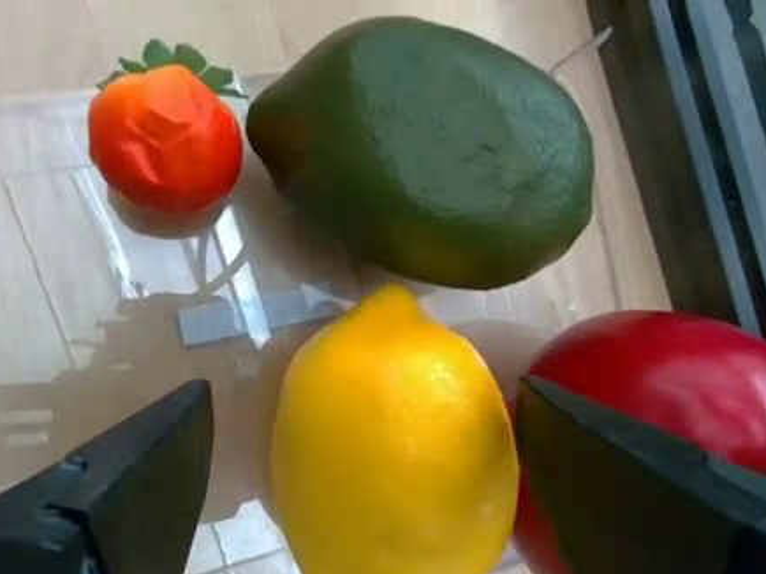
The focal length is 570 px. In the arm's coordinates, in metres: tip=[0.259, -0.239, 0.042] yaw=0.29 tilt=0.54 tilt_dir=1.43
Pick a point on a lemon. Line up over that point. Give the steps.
Lemon: pixel (393, 460)
Where the gripper would land: (356, 416)
Offset right in the image ≈ 0.003 m
Offset up in the image ≈ -0.007 m
Image right, in the arm's axes = (cos(yaw), sin(yaw)) = (cos(0.29), sin(0.29)) = (0.958, 0.286)
Image up, in the arm's axes = (-sin(yaw), cos(yaw)) = (-0.286, 0.958)
Move = offset right × image right + offset up × image up = 0.003 × (0.958, 0.286) + (-0.007) × (-0.286, 0.958) = (0.005, -0.006) m
New position = tip + move = (0.259, -0.239) + (0.005, -0.006) = (0.264, -0.245) m
Length of the move = √(0.005² + (-0.006)²) = 0.008 m
Lined up before the move (within 0.02 m)? 0.008 < 0.02, so yes
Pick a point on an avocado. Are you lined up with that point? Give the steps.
Avocado: pixel (427, 150)
Where the gripper would land: (356, 416)
Offset right in the image ≈ 0.011 m
Offset up in the image ≈ 0.050 m
Image right, in the arm's axes = (cos(yaw), sin(yaw)) = (cos(0.29), sin(0.29)) = (0.958, 0.286)
Image up, in the arm's axes = (-sin(yaw), cos(yaw)) = (-0.286, 0.958)
Move = offset right × image right + offset up × image up = 0.011 × (0.958, 0.286) + 0.050 × (-0.286, 0.958) = (-0.004, 0.051) m
New position = tip + move = (0.259, -0.239) + (-0.004, 0.051) = (0.255, -0.188) m
Length of the move = √((-0.004)² + 0.051²) = 0.051 m
Lined up (within 0.02 m)? 0.051 ≥ 0.02, so no
